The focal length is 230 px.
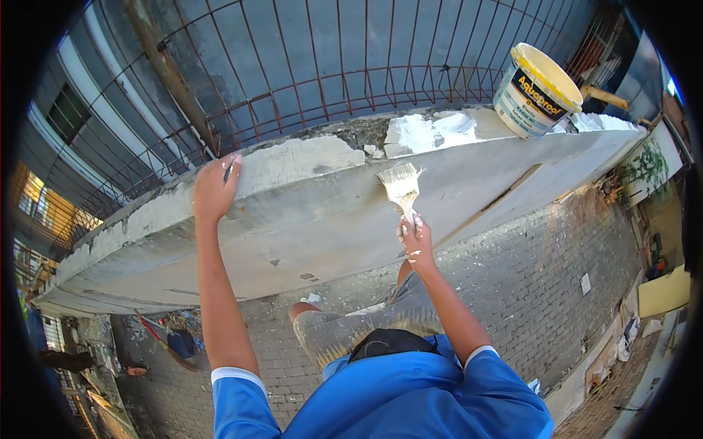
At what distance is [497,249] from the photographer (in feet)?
6.822

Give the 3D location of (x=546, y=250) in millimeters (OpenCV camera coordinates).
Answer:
(2332, 371, 2006)

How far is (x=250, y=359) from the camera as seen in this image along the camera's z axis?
0.264m

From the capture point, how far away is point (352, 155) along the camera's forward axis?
1.339ft

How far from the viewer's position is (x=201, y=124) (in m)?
0.569

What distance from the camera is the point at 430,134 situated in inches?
16.65

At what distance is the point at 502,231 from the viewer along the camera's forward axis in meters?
2.174

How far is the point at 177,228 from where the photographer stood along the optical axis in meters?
0.383

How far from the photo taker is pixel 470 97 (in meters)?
0.769

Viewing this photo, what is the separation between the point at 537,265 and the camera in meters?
1.951

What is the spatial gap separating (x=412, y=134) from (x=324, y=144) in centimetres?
17.8

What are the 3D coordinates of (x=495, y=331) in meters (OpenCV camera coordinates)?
(1.421, 1.138, 1.759)

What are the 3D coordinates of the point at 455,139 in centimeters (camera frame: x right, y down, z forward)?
(20.8, -16.7, 41.8)
